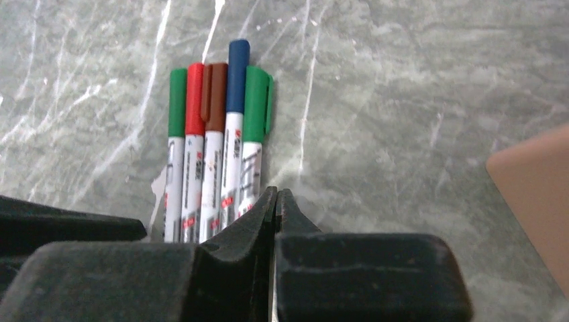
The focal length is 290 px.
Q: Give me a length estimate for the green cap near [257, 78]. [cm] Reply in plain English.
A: The true length of the green cap near [257, 78], not its pixel size, is 4 cm.
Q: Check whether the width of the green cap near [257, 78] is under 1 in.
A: yes
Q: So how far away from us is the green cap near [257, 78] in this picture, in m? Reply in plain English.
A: From the lens, the green cap near [257, 78] is about 0.16 m away.
